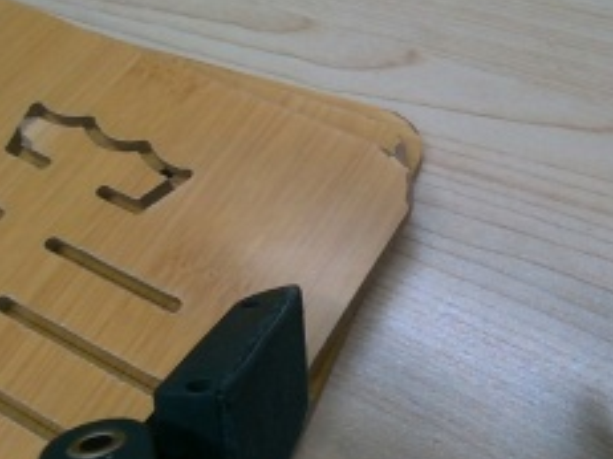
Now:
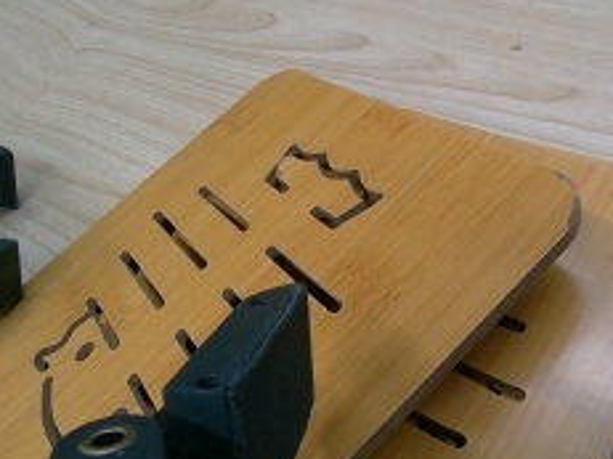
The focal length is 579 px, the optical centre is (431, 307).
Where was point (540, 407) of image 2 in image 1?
hidden
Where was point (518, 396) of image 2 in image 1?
hidden
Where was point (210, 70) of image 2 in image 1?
out of view
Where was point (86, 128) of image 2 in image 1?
out of view
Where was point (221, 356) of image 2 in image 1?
on the gripper
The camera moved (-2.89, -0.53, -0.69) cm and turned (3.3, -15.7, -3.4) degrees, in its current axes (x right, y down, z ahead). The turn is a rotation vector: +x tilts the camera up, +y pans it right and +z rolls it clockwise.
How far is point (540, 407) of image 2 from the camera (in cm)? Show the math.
Match in image 1: hidden, so can't triangulate
Estimated depth ~ 12.7 cm
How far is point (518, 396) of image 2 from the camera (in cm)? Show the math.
Match in image 1: hidden, so can't triangulate
Estimated depth ~ 12.9 cm
